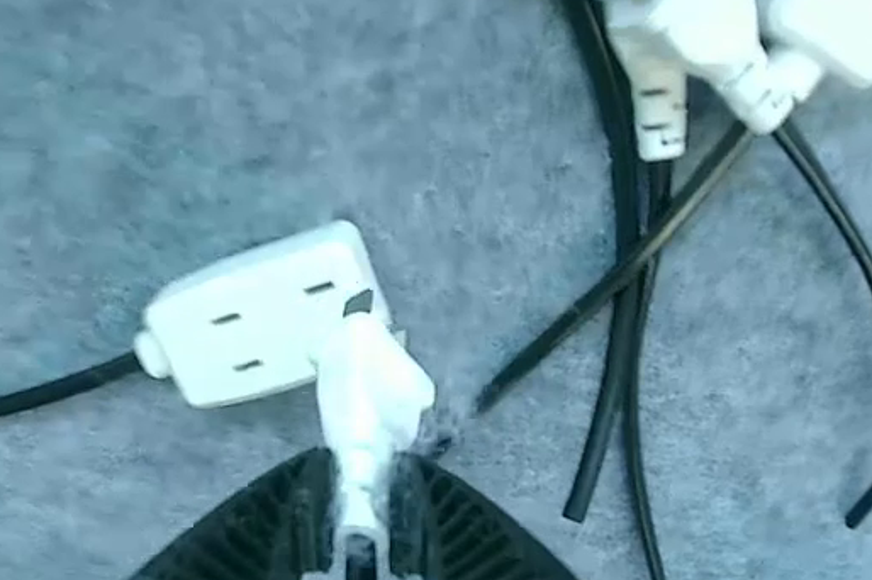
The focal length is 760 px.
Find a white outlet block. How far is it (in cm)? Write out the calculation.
Pixel: (234, 329)
Opposite edges: (141, 362), (377, 283)
Size in pixels = sqrt((377 - 141)**2 + (362 - 283)**2) = 249 px
True size ~ 5.8 cm
Depth = focal length * true size / size in pixels = 760 * 5.8 / 249 = 17.7 cm
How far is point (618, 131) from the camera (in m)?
0.16
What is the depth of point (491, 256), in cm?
18.0
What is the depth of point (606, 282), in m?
0.17
